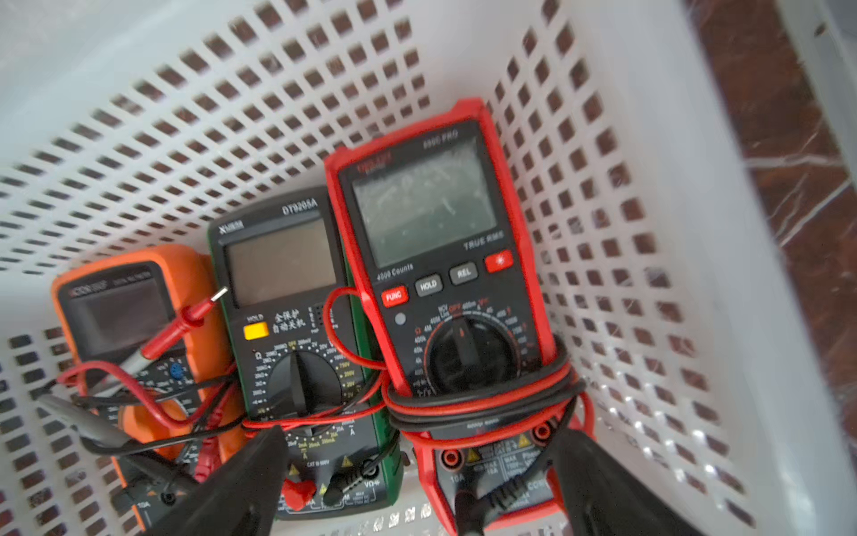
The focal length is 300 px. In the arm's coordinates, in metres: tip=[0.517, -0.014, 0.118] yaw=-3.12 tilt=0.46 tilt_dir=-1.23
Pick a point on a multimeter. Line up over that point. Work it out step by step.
Multimeter: at (278, 257)
Spot straight below the gripper: (430, 400)
Offset right in the image ≈ -0.091 m
Offset up in the image ≈ 0.054 m
Image right, in the arm's axes = (cos(yaw), sin(yaw)) = (cos(-3.12), sin(-3.12)) = (-1.000, -0.022)
Image up, in the arm's axes = (-sin(yaw), cos(yaw)) = (0.022, -1.000)
Move = offset right × image right + offset up × image up = -0.091 × (-1.000, -0.022) + 0.054 × (0.022, -1.000) = (0.092, -0.052) m
New position = tip + move = (0.517, -0.014) + (0.092, -0.052) = (0.609, -0.066) m
Length of the move = √(0.092² + (-0.052)²) = 0.106 m
Lined up already (within 0.02 m)? 0.106 ≥ 0.02, so no
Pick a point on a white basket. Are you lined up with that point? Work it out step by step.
White basket: at (144, 82)
Spot straight below the gripper: (430, 400)
Offset right in the image ≈ -0.102 m
Offset up in the image ≈ 0.112 m
Image right, in the arm's axes = (cos(yaw), sin(yaw)) = (cos(-3.12), sin(-3.12)) = (-1.000, -0.022)
Image up, in the arm's axes = (-sin(yaw), cos(yaw)) = (0.022, -1.000)
Move = offset right × image right + offset up × image up = -0.102 × (-1.000, -0.022) + 0.112 × (0.022, -1.000) = (0.104, -0.110) m
New position = tip + move = (0.517, -0.014) + (0.104, -0.110) = (0.621, -0.124) m
Length of the move = √(0.104² + (-0.110)²) = 0.151 m
Lined up (within 0.02 m)? 0.151 ≥ 0.02, so no
